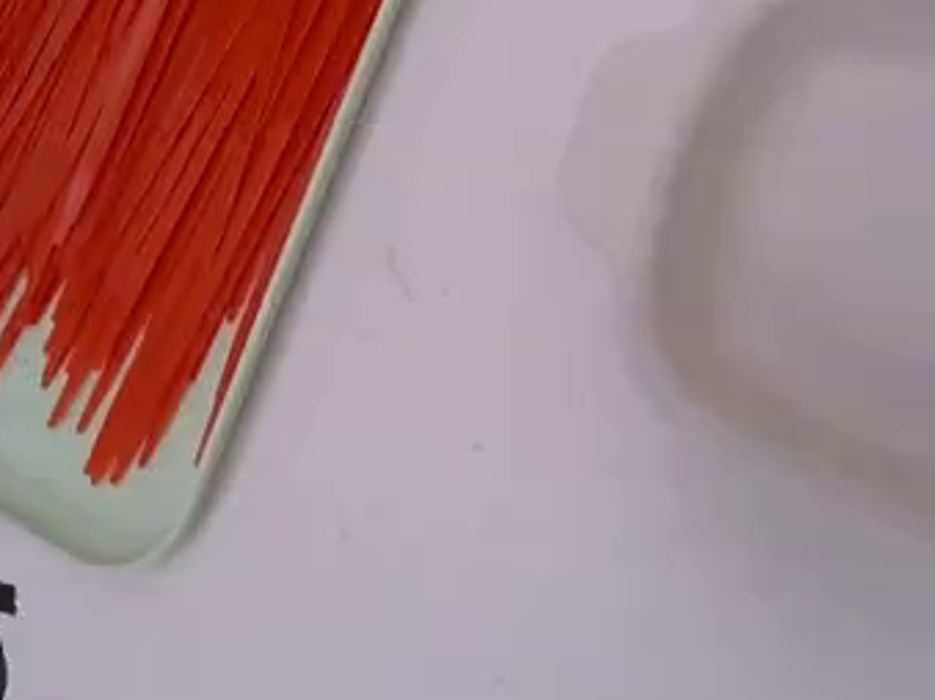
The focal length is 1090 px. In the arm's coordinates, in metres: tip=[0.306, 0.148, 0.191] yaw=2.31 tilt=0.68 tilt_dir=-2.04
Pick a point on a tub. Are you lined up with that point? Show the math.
Tub: at (735, 50)
Spot straight below the gripper: (748, 480)
Error right in the picture ≈ 0.005 m
Error up in the picture ≈ 0.114 m
Picture right, in the arm's axes = (cos(yaw), sin(yaw)) = (cos(2.31), sin(2.31)) = (-0.674, 0.739)
Picture up, in the arm's axes = (-sin(yaw), cos(yaw)) = (-0.739, -0.674)
Move = error right × picture right + error up × picture up = 0.005 × (-0.674, 0.739) + 0.114 × (-0.739, -0.674) = (-0.088, -0.073) m
New position = tip + move = (0.306, 0.148) + (-0.088, -0.073) = (0.218, 0.075) m
Length of the move = √((-0.088)² + (-0.073)²) = 0.114 m
Lined up (within 0.02 m)? 0.114 ≥ 0.02, so no
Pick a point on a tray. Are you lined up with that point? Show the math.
Tray: at (45, 478)
Spot straight below the gripper: (748, 480)
Error right in the picture ≈ -0.237 m
Error up in the picture ≈ 0.000 m
Picture right, in the arm's axes = (cos(yaw), sin(yaw)) = (cos(2.31), sin(2.31)) = (-0.674, 0.739)
Picture up, in the arm's axes = (-sin(yaw), cos(yaw)) = (-0.739, -0.674)
Move = error right × picture right + error up × picture up = -0.237 × (-0.674, 0.739) + 0.000 × (-0.739, -0.674) = (0.160, -0.175) m
New position = tip + move = (0.306, 0.148) + (0.160, -0.175) = (0.466, -0.027) m
Length of the move = √(0.160² + (-0.175)²) = 0.237 m
Lined up (within 0.02 m)? 0.237 ≥ 0.02, so no
